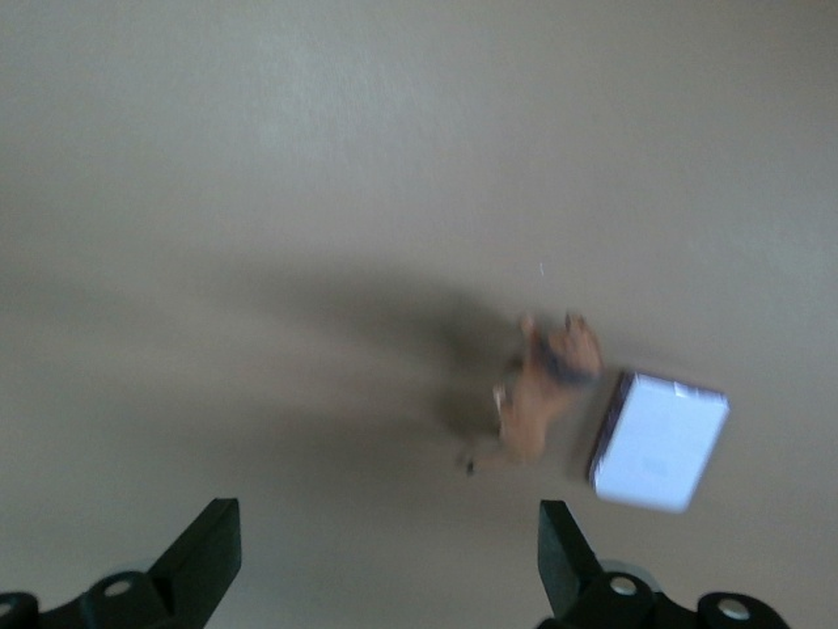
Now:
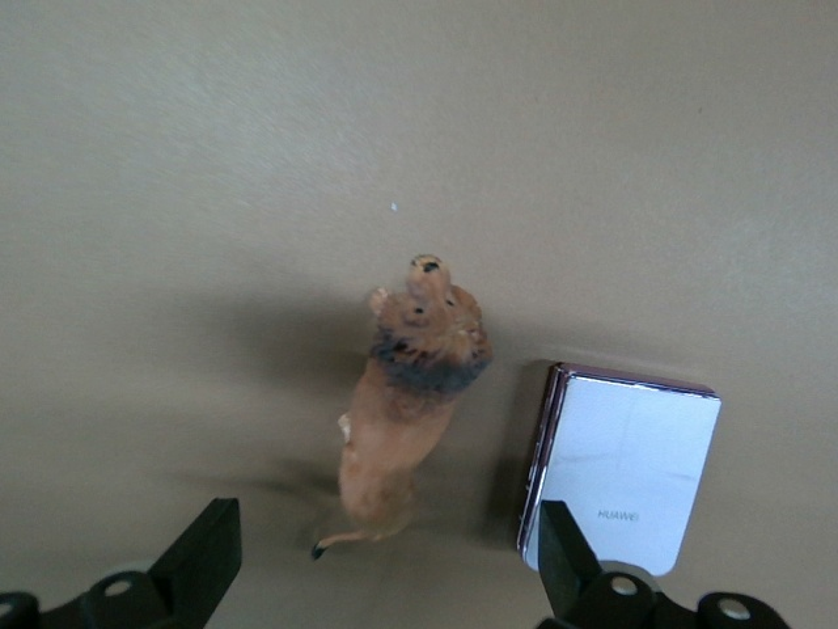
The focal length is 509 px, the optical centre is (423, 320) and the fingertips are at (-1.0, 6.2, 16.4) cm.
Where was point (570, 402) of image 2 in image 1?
[633, 400]
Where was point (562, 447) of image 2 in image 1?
[624, 424]
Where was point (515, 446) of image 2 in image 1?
[593, 418]
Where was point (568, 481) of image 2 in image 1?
[625, 445]
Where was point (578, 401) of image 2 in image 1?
[638, 398]
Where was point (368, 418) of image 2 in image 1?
[529, 394]
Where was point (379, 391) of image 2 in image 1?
[537, 380]
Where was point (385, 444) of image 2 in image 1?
[539, 410]
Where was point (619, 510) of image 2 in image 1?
[655, 465]
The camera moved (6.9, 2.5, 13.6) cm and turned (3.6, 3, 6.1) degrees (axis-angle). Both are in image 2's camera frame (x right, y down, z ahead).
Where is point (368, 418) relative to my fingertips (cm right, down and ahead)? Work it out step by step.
Match in image 1: (529, 394)
Lens distortion: small
Corrected for the turn = (529, 394) rotated by (-3.6, -3, -6.1) degrees = (511, 416)
Shift in x = 511 - 368 = 143 px
Pixels from centre = 511 - 423 = 88 px
Depth = (focal length × move right - pixels from centre × move ahead) / shift = (509 × 6.9 - 88 × 13.6) / 143 = (3512.1 - 1196.8) / 143 = 2315.3 / 143 = 16.2 cm
Right of the camera = (x - centre x) × depth / focal length = (368 - 423) × 16.2 / 509 = -1.8 cm
Down from the camera = (y - centre y) × depth / focal length = (418 - 320) × 16.2 / 509 = 3.1 cm
Offset = (right, down, depth) - fingertips = (-1.8, 3.1, 16.2) - (-1.0, 6.2, 16.4) = (-0.8, -3.1, -0.2) cm
Would the fingertips close on that exact spot? no
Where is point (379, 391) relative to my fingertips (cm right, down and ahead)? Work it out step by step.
Match in image 1: (537, 380)
Lens distortion: small
Corrected for the turn = (537, 380) rotated by (-3.6, -3, -6.1) degrees = (518, 401)
Shift in x = 518 - 379 = 139 px
Pixels from centre = 518 - 423 = 95 px
Depth = (focal length × move right - pixels from centre × move ahead) / shift = (509 × 6.9 - 95 × 13.6) / 139 = (3512.1 - 1292) / 139 = 2220.1 / 139 = 16.0 cm
Right of the camera = (x - centre x) × depth / focal length = (379 - 423) × 16.0 / 509 = -1.4 cm
Down from the camera = (y - centre y) × depth / focal length = (391 - 320) × 16.0 / 509 = 2.2 cm
Offset = (right, down, depth) - fingertips = (-1.4, 2.2, 16.0) - (-1.0, 6.2, 16.4) = (-0.4, -4.0, -0.4) cm
Would the fingertips close on that exact spot? no
